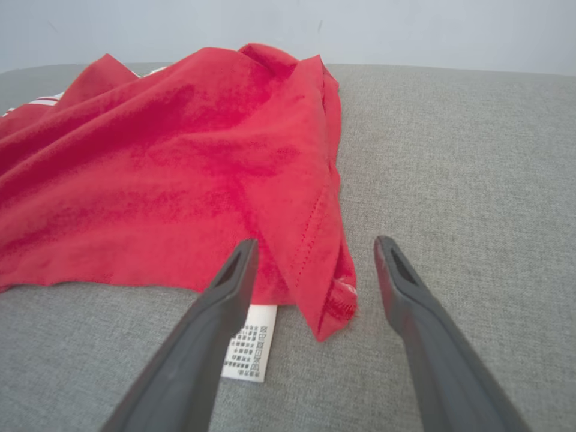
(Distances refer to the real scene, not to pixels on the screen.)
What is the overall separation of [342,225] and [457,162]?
9.9cm

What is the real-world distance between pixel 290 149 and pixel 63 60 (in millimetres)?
792

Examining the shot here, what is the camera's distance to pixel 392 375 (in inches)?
4.36

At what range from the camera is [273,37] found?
0.52 metres

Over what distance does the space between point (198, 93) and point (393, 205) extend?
0.15 metres

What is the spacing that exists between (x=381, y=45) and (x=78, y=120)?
1.394ft

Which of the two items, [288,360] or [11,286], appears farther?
[11,286]

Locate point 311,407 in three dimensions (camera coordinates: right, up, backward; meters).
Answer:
(0.009, -0.076, -0.111)

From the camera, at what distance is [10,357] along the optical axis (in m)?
0.15

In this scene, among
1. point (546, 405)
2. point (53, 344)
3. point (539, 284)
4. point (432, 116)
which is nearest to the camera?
point (546, 405)

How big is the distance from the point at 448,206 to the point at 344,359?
0.10 m

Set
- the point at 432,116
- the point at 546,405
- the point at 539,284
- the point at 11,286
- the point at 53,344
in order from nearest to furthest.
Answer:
the point at 546,405, the point at 539,284, the point at 53,344, the point at 11,286, the point at 432,116

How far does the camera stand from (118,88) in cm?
22.3

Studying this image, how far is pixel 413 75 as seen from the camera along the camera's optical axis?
29.8cm

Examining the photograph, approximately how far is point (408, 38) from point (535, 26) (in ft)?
0.56

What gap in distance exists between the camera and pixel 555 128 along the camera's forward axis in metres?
0.20

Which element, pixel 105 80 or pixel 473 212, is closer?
pixel 473 212

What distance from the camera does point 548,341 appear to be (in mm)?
104

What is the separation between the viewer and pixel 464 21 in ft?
1.30

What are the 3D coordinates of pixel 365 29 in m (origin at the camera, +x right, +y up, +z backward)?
(0.118, 0.285, -0.455)

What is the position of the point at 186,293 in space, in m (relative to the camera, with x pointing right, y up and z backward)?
(-0.052, -0.040, -0.157)

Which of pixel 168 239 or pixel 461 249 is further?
pixel 168 239

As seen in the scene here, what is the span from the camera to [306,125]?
0.600 feet
